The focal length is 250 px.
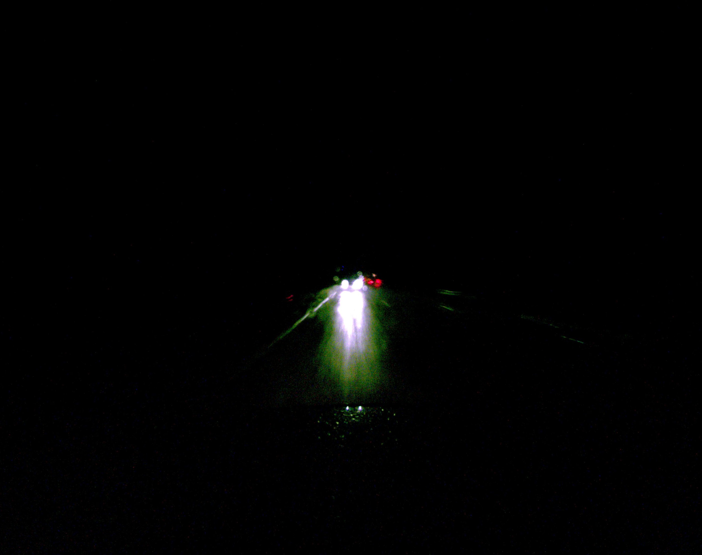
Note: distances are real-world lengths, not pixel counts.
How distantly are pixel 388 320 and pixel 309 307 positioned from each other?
170 inches

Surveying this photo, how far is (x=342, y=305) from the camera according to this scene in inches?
600

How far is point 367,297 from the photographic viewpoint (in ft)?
67.8

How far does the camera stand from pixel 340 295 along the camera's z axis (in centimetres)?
2360

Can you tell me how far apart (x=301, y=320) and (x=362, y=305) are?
605 centimetres

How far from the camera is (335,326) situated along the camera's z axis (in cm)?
859

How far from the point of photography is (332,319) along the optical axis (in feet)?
32.9

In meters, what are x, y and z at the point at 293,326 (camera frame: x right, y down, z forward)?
(-2.00, 1.55, 8.31)

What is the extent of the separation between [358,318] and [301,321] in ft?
7.38

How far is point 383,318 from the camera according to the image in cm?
998

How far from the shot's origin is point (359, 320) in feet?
31.7

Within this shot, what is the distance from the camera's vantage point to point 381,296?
69.9 feet

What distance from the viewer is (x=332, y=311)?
40.9 ft

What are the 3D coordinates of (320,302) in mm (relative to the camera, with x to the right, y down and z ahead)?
(-1986, 1399, 15216)

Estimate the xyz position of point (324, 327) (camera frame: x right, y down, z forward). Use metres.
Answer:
(-0.99, 1.64, 8.59)
